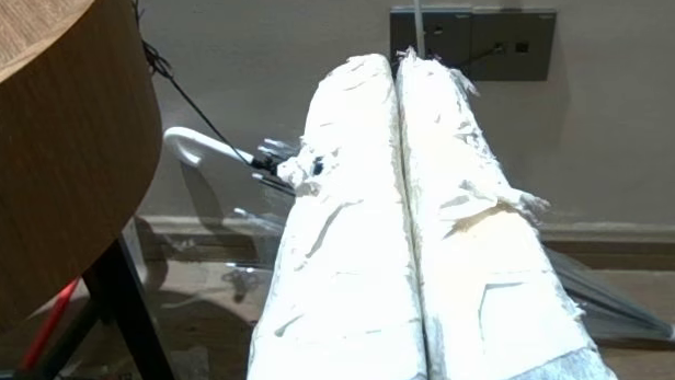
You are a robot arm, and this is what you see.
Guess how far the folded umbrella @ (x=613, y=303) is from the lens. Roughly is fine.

87 cm

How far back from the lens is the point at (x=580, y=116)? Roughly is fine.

82 cm

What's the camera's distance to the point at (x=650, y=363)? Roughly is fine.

88 cm

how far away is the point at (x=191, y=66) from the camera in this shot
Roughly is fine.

81 cm

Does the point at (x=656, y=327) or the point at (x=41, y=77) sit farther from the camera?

The point at (x=656, y=327)

